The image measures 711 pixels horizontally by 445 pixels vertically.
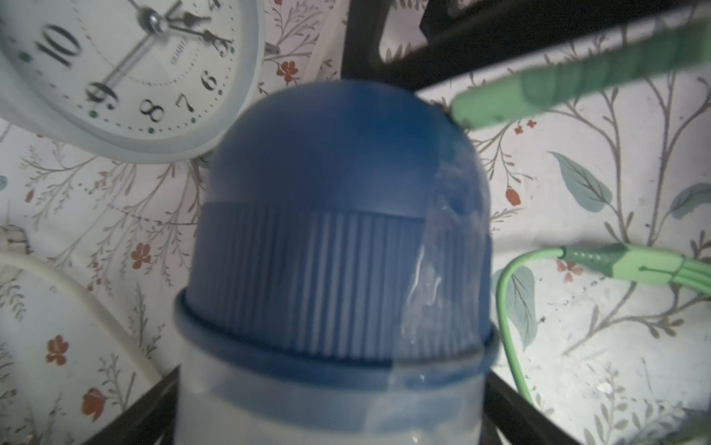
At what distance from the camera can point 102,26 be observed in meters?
0.078

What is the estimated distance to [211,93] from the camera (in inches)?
4.39

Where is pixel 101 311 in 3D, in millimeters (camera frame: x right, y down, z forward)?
(-139, 50, 146)

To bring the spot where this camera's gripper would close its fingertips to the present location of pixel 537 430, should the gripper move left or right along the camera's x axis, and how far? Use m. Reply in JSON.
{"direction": "right", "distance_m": 0.048}

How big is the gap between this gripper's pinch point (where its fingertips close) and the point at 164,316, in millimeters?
105

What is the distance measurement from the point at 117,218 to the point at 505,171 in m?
0.219

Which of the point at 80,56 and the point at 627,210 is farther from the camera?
the point at 627,210

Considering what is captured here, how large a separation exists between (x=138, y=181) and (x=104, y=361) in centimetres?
9.9

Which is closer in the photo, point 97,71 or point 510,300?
point 97,71

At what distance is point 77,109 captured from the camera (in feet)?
0.262

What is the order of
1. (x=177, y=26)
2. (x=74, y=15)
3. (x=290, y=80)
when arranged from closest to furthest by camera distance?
1. (x=74, y=15)
2. (x=177, y=26)
3. (x=290, y=80)

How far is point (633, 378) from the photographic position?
9.8 cm

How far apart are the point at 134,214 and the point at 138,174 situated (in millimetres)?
24

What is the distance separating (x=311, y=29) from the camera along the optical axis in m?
0.146

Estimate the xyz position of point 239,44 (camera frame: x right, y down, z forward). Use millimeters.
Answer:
(-44, -74, 112)

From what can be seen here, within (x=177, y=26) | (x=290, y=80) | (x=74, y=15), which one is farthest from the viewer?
(x=290, y=80)

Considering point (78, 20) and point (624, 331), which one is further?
point (624, 331)

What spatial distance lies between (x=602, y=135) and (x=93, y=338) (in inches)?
11.14

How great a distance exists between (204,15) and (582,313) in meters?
0.192

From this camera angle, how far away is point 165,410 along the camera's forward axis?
65 millimetres

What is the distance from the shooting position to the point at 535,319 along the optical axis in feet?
0.349

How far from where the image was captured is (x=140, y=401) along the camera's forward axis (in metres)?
0.066

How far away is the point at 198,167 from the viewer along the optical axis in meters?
0.147

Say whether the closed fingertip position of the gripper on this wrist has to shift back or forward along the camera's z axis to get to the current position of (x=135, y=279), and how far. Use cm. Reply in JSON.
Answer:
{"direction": "forward", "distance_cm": 4.9}

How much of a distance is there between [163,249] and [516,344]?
0.185 meters

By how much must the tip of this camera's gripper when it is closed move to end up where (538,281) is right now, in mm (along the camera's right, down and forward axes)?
(87, -26, 13)

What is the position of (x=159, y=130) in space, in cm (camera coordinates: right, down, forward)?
(-7.3, -3.5, 10.2)
